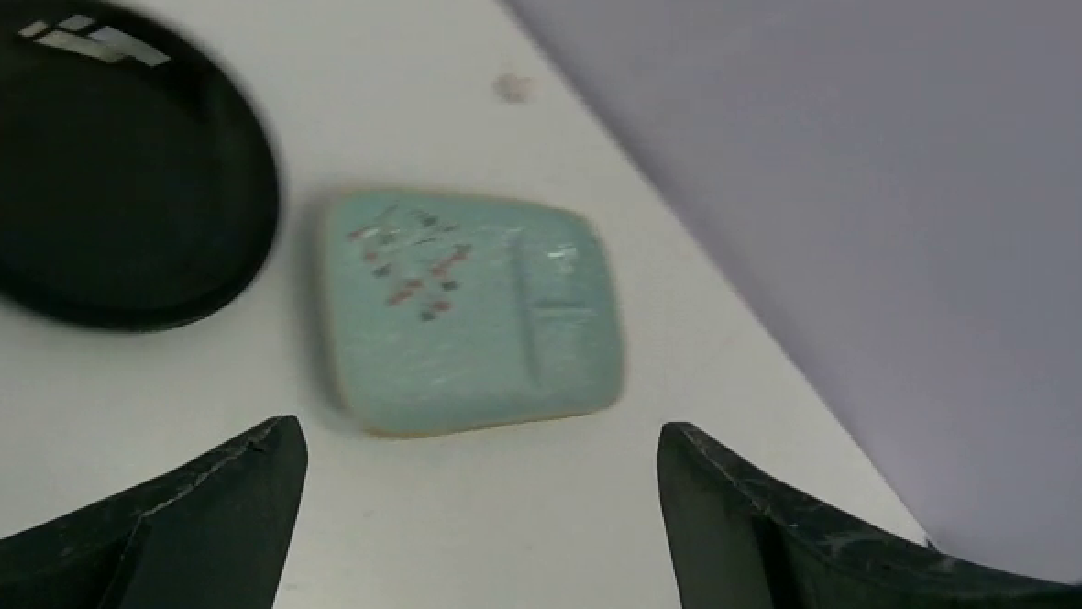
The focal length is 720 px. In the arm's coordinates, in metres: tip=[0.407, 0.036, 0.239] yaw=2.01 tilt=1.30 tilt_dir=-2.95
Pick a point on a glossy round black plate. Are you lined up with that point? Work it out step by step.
Glossy round black plate: pixel (103, 173)
Where the gripper would land if it went straight down: (143, 512)
Offset right in the image ~ -0.043 m
Offset up in the image ~ 0.139 m
Image right, in the arm's axes = (cos(yaw), sin(yaw)) = (cos(2.01), sin(2.01)) = (-0.425, 0.905)
Image up, in the arm's axes = (-sin(yaw), cos(yaw)) = (-0.905, -0.425)
Move = offset right * image right + offset up * image up = -0.043 * (-0.425, 0.905) + 0.139 * (-0.905, -0.425) = (-0.108, -0.098) m
Target = tip + move = (0.407, 0.036) + (-0.108, -0.098) = (0.299, -0.062) m
Distance to move = sqrt((-0.108)**2 + (-0.098)**2) = 0.146 m
Lined up (within 0.02 m)? 0.146 >= 0.02, so no
